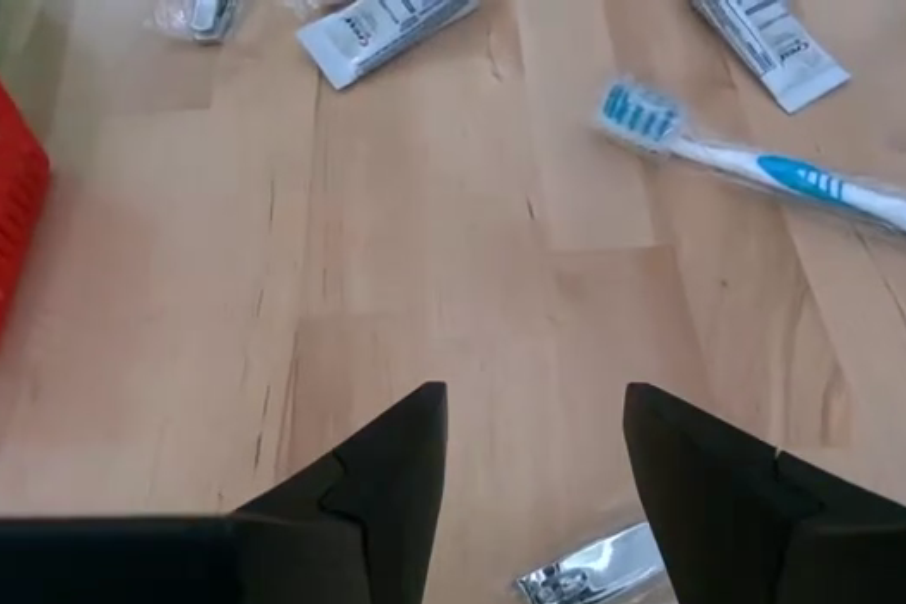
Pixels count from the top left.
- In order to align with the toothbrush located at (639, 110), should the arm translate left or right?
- right
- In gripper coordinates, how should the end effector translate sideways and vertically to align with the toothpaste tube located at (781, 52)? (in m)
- 0.118 meters right, then 0.081 meters up
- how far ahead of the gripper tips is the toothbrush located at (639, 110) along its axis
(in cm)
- 13.6 centimeters
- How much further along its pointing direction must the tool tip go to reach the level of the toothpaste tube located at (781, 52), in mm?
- 171 millimeters
